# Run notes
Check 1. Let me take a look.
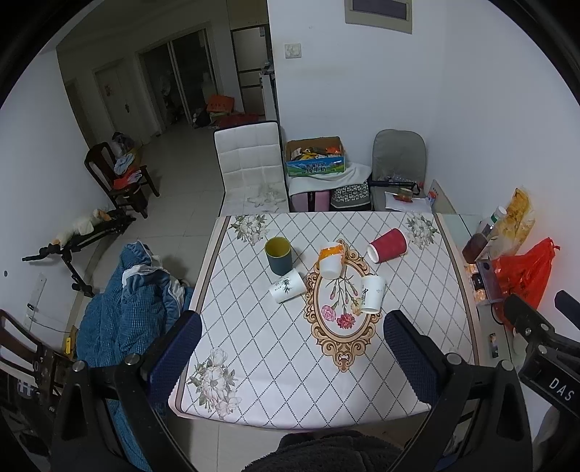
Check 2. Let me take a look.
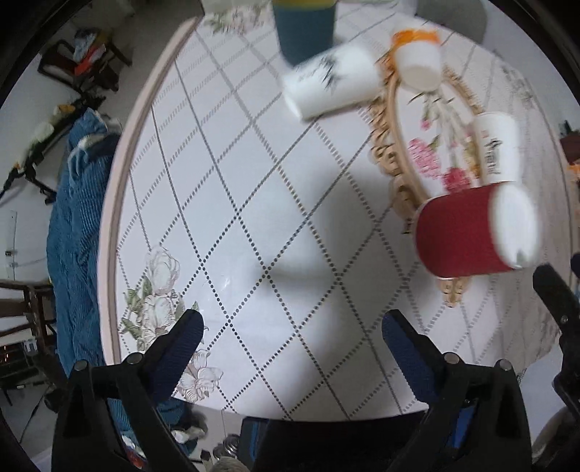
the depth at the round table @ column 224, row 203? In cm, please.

22 cm.

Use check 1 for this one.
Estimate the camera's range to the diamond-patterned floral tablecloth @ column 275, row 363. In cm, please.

49 cm.

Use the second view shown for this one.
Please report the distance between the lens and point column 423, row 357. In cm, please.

7 cm.

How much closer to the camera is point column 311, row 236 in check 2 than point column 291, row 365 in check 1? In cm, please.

28 cm.

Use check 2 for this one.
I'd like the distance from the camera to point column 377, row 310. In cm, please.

19 cm.

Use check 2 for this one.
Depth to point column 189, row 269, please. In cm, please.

21 cm.

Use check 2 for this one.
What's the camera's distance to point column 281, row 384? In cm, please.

19 cm.

